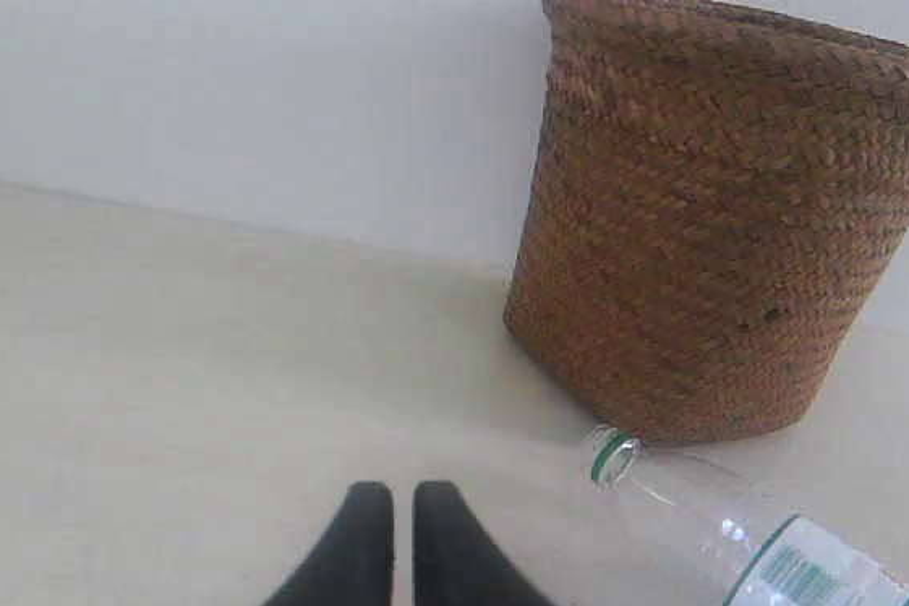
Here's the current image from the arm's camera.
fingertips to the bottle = right 16.1 centimeters, down 15.0 centimeters, forward 19.6 centimeters
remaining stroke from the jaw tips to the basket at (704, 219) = 30.8 centimeters
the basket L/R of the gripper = right
